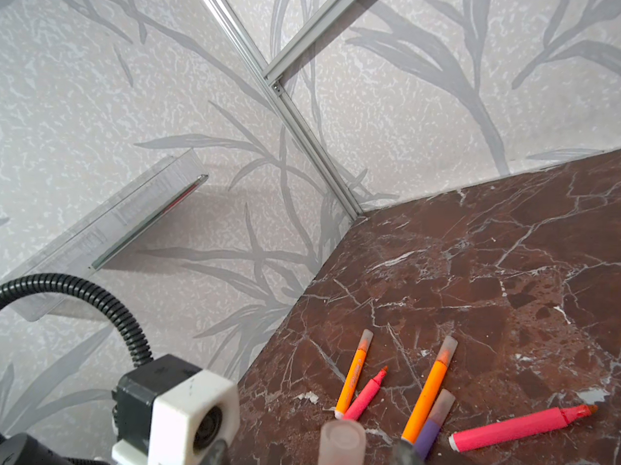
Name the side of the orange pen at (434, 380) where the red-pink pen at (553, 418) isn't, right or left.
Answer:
left
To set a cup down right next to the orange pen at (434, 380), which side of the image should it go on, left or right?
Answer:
right
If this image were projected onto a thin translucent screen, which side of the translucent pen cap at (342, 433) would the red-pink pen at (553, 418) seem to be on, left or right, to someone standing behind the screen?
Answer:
left
